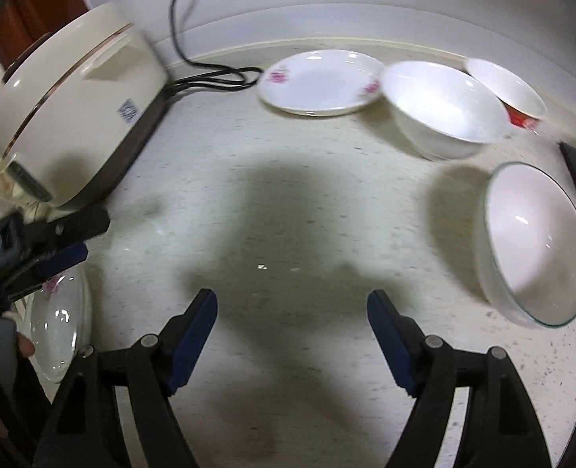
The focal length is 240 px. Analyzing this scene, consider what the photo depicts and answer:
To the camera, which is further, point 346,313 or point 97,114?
point 97,114

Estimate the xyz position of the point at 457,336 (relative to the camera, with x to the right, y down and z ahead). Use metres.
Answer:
(0.109, 0.066, 0.120)

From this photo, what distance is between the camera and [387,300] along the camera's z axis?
9.8cm

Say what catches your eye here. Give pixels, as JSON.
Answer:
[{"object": "cream rice cooker", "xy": [75, 112]}, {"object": "larger white bowl", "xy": [534, 242]}]

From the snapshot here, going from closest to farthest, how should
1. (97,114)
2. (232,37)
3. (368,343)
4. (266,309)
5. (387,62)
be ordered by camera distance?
1. (368,343)
2. (266,309)
3. (97,114)
4. (387,62)
5. (232,37)

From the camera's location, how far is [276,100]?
239 mm

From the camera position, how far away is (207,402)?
5.24 inches

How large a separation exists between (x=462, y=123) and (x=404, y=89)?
0.069m

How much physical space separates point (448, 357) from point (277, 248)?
132 millimetres

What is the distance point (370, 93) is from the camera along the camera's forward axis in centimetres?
22.1

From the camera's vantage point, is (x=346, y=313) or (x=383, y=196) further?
(x=383, y=196)

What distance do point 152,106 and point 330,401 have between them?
1.195 ft

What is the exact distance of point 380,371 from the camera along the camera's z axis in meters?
0.124

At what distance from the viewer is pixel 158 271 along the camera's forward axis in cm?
18.7

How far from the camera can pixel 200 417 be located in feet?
0.421

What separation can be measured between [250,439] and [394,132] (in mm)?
274

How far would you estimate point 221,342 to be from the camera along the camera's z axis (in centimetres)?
15.1

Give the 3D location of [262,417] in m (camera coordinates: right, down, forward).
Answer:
(-0.017, 0.117, 0.124)
